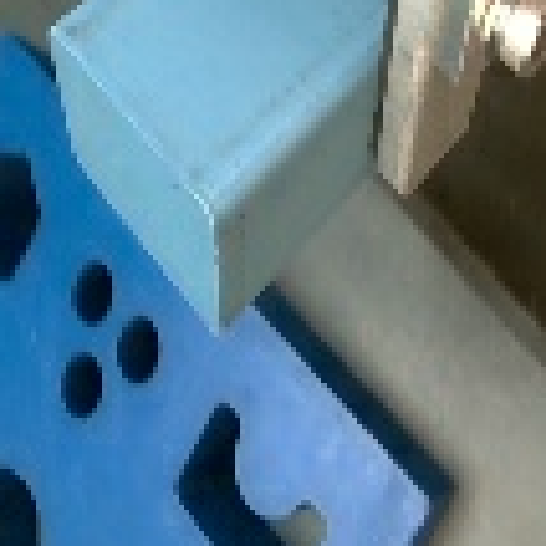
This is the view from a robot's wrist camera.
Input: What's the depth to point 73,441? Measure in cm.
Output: 30.4 centimeters
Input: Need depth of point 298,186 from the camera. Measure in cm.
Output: 12.8 centimeters
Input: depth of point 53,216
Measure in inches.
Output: 12.5 inches
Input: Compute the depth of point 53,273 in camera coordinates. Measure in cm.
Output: 31.4 centimeters
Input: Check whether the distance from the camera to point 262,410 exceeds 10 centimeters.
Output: yes
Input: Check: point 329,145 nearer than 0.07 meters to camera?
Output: no
